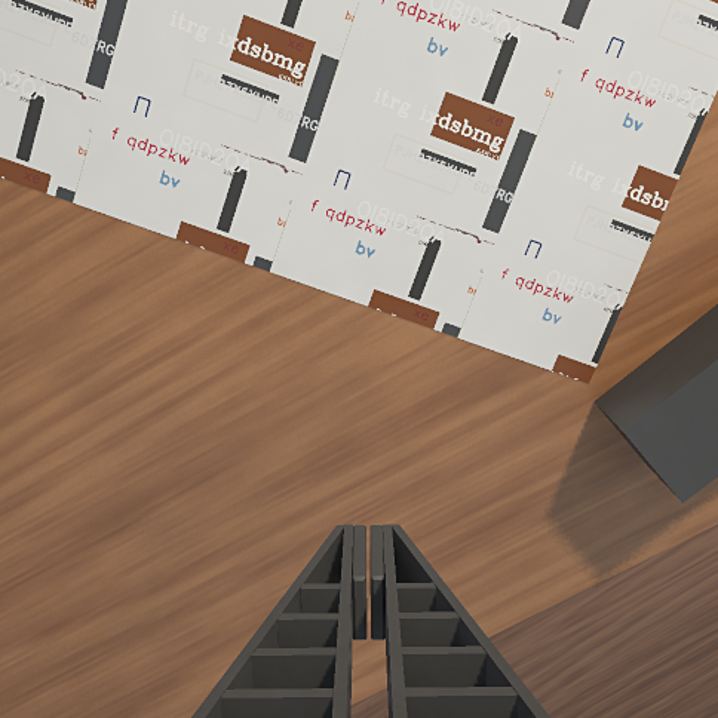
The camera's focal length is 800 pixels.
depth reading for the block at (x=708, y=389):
0.22m.
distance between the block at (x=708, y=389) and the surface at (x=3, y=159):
0.22m.
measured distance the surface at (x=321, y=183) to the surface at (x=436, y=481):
0.10m.
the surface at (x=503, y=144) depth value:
0.24m.
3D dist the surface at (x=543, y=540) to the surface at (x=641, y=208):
0.11m.
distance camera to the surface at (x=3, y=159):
0.24m.
